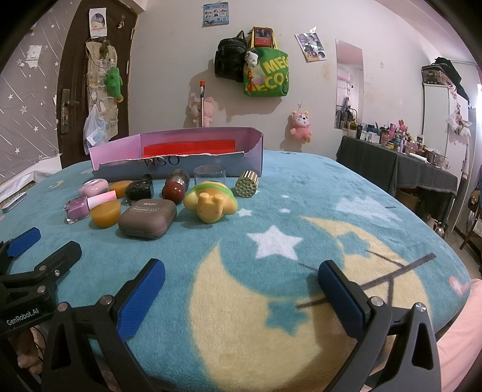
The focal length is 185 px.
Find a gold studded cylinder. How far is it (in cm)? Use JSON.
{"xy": [247, 183], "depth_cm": 21.1}
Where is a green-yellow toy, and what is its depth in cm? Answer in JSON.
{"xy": [210, 200], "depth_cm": 14.8}
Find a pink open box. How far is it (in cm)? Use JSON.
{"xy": [178, 157], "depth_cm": 25.1}
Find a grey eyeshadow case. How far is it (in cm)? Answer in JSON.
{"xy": [148, 217], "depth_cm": 13.8}
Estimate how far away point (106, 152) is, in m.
0.294
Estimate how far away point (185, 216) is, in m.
0.175
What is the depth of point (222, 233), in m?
0.152
